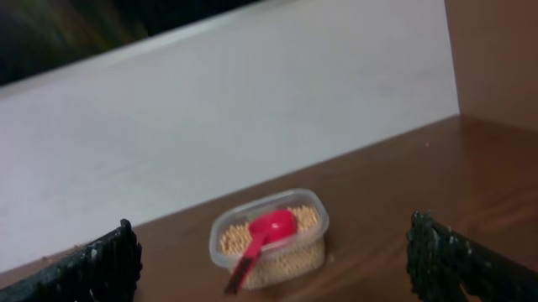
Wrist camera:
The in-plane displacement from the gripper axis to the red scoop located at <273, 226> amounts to 0.008 m to the right and 0.166 m down.
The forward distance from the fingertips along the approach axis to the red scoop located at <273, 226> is 0.209 m.
